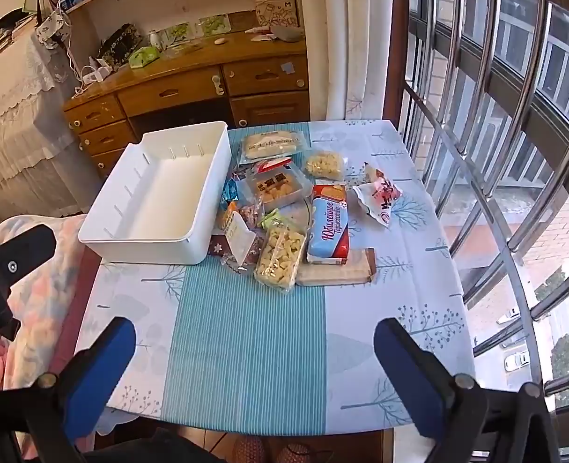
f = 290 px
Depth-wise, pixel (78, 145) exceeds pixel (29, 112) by 31 centimetres.
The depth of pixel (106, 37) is 116 centimetres.
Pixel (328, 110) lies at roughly 68 centimetres from the camera.
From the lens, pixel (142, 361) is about 37 centimetres away.
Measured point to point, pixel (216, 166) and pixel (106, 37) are 152 centimetres apart.
